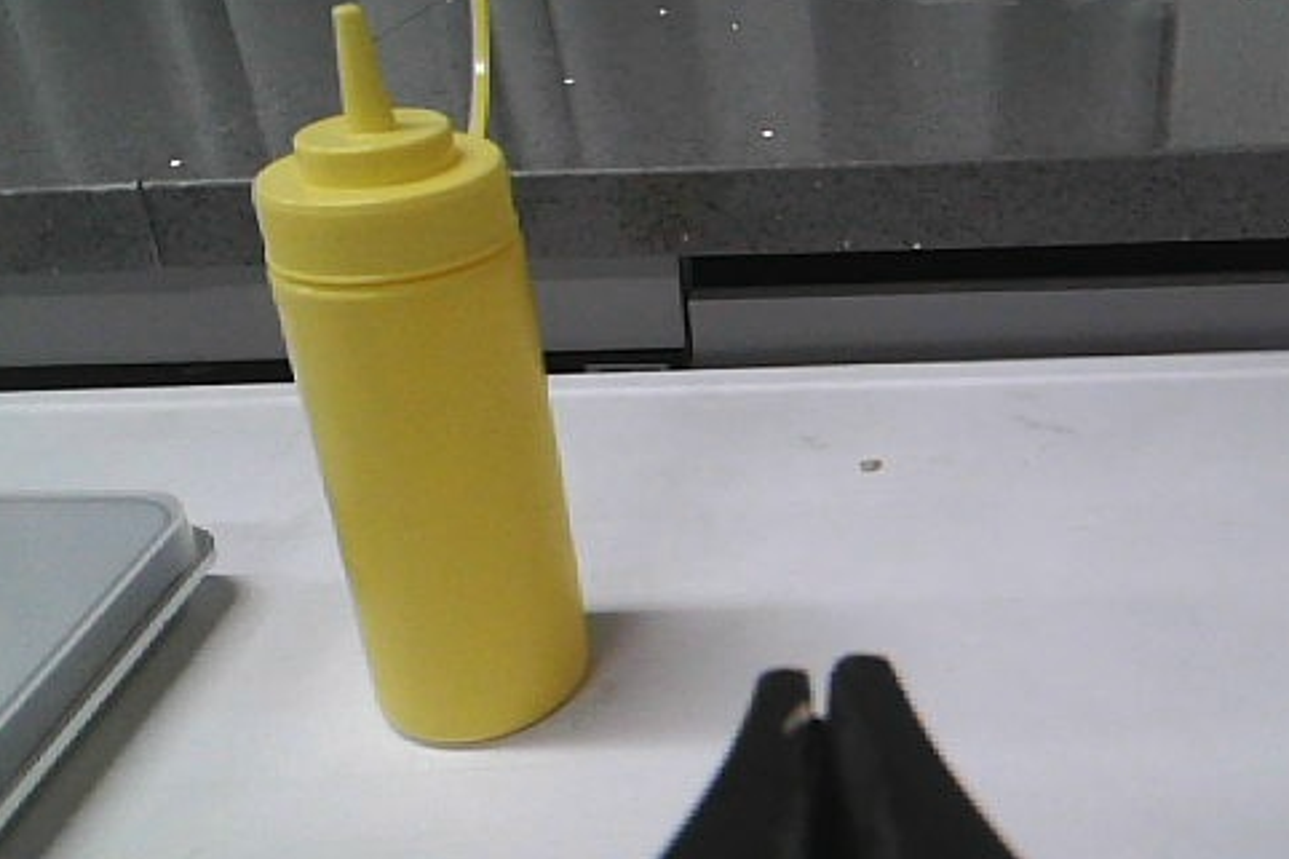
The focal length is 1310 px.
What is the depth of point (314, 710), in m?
0.386
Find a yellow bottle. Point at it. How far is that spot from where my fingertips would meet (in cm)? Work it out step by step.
Where the fingertips would meet: at (849, 760), depth ≈ 11.7 cm
Yellow bottle: at (389, 218), depth ≈ 29.9 cm
Ahead = object depth − fingertip depth = 29.9 − 11.7 = 18.2 cm
Right of the fingertips ≈ -10.4 cm
Down from the fingertips ≈ -7.4 cm
Total distance = √(ahead² + right² + down²) = √(18.2² + (-10.4)² + (-7.4)²) = 22.2 cm
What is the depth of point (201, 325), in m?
0.588
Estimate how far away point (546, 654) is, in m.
0.370
